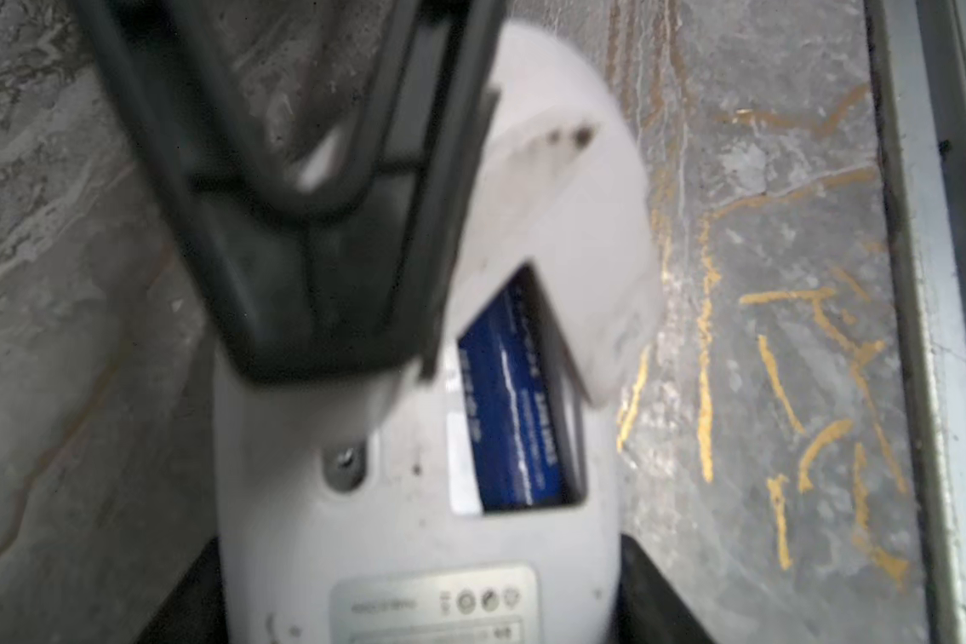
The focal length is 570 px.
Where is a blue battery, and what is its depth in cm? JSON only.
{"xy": [505, 389], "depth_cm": 8.0}
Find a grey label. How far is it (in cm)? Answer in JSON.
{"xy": [437, 641], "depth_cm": 7.4}
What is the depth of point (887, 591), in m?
0.10
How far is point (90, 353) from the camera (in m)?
0.11
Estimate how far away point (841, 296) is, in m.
0.12
